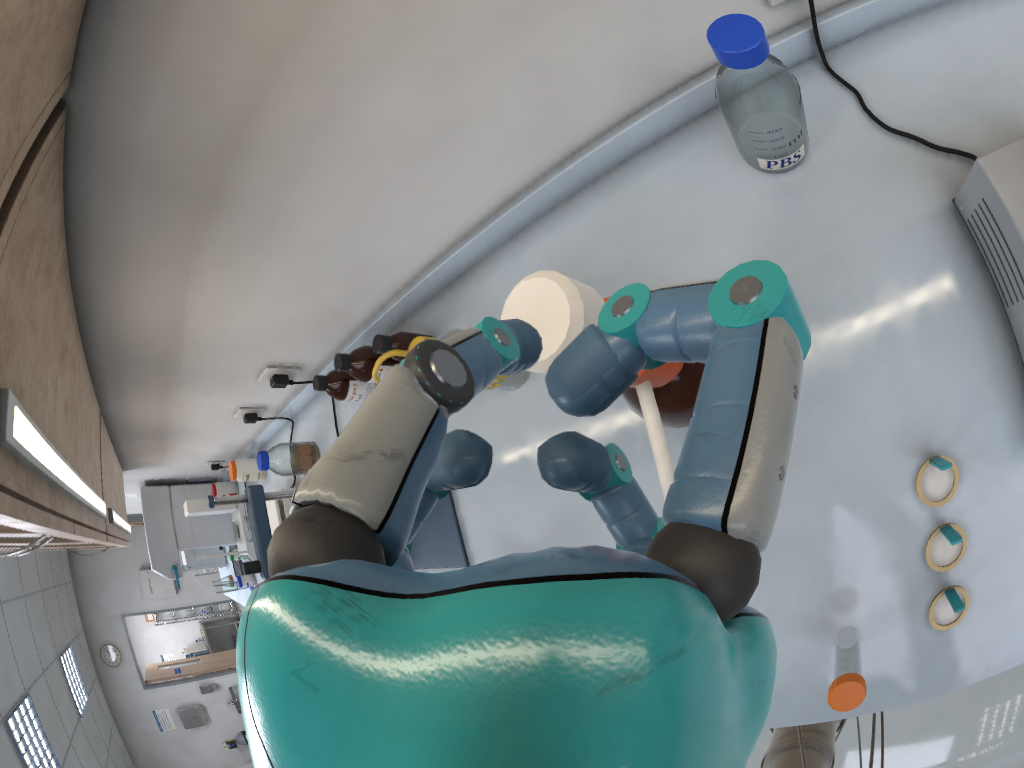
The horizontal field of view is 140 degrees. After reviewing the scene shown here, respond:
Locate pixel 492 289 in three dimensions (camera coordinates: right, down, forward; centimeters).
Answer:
(-2.9, -14.1, 61.5)

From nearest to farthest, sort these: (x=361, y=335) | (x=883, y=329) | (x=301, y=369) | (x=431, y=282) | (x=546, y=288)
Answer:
(x=546, y=288)
(x=883, y=329)
(x=431, y=282)
(x=361, y=335)
(x=301, y=369)

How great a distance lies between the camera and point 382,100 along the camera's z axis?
1.065 feet

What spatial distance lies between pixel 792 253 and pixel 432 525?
65.6 centimetres

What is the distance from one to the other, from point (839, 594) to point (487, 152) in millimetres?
617

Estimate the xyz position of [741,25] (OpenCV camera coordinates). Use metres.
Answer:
(0.178, -0.278, 0.205)

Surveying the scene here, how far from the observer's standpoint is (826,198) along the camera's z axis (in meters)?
0.317

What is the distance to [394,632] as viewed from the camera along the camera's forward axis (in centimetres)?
3.2

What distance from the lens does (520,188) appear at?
51.3cm

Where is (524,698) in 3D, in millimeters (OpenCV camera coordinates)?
(1, 23, 25)

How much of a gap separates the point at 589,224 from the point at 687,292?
482 mm

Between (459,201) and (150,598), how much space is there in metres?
5.793

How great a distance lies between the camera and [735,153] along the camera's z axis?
1.244 ft

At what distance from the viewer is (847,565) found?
29.5 cm

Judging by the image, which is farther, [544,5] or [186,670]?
[186,670]

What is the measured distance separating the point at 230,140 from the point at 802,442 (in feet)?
2.088

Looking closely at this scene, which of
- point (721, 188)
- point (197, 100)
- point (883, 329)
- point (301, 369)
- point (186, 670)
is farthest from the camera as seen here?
point (186, 670)

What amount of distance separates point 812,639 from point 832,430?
22.6 centimetres

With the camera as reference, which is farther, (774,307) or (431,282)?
(431,282)

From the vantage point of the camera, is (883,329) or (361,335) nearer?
(883,329)

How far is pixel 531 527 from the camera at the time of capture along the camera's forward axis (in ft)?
1.820

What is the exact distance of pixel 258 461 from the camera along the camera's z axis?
0.900 metres

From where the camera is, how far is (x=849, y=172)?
29.6 centimetres
